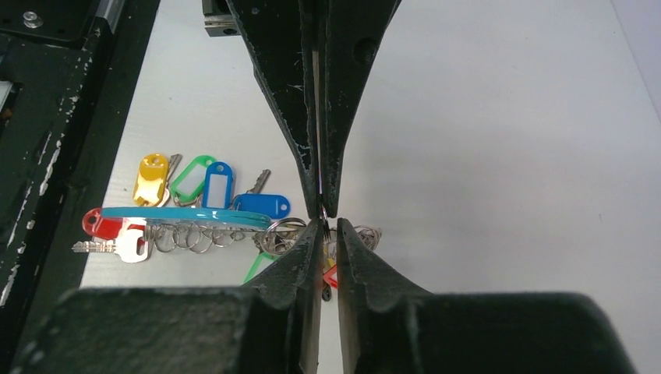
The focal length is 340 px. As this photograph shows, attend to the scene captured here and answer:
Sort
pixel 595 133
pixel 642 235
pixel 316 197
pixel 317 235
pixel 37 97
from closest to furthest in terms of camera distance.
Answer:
pixel 317 235
pixel 316 197
pixel 37 97
pixel 642 235
pixel 595 133

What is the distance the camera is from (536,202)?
384mm

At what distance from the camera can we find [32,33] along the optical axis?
0.960 feet

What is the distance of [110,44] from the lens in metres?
0.325

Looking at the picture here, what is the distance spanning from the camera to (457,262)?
33.0cm

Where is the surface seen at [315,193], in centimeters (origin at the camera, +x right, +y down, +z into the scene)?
(-0.8, 0.3, 14.3)

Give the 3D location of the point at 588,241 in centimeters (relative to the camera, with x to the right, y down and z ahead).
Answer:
(29.4, 6.2, 38.3)

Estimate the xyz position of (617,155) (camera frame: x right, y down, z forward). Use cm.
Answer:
(38.6, -4.4, 45.0)

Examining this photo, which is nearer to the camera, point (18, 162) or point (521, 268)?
point (18, 162)

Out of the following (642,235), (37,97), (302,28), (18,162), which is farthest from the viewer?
(642,235)

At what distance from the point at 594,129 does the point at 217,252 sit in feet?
1.669

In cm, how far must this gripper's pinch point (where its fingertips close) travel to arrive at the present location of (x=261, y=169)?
17.8

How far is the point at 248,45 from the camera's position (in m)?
0.100

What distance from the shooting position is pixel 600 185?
1.381 feet

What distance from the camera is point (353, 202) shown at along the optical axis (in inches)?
12.78

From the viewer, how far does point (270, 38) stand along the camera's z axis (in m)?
0.098

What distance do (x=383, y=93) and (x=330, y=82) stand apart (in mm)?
290

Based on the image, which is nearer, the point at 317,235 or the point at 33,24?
the point at 317,235

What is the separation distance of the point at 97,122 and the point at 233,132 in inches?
4.63

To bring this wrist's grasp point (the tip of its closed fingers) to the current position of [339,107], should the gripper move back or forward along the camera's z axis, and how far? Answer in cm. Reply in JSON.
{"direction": "back", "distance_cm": 3.2}

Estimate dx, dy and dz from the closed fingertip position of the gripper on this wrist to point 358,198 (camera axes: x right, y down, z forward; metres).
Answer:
(0.026, -0.007, 0.178)

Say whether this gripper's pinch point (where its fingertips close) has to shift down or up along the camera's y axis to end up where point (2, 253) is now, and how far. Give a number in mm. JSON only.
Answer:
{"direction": "down", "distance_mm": 30}

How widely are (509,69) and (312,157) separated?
440mm

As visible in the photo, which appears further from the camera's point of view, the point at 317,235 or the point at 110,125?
the point at 110,125

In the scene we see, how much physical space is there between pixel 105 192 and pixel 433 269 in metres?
0.298

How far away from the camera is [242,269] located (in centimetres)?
27.5

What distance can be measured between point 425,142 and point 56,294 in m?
0.359
